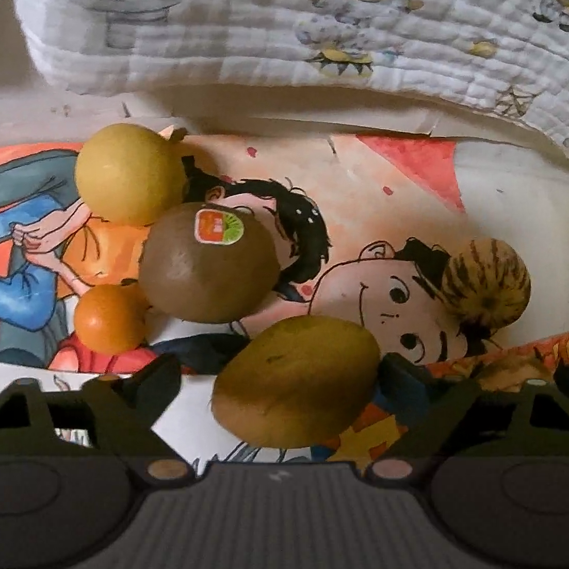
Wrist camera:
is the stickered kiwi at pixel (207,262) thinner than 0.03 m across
no
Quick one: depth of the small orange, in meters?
It's about 0.158 m away.
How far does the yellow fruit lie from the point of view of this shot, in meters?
It's 0.175 m away.
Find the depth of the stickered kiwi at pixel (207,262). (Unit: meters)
Around 0.158 m.
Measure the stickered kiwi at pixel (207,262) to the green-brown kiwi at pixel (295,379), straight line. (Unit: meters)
About 0.060 m apart.
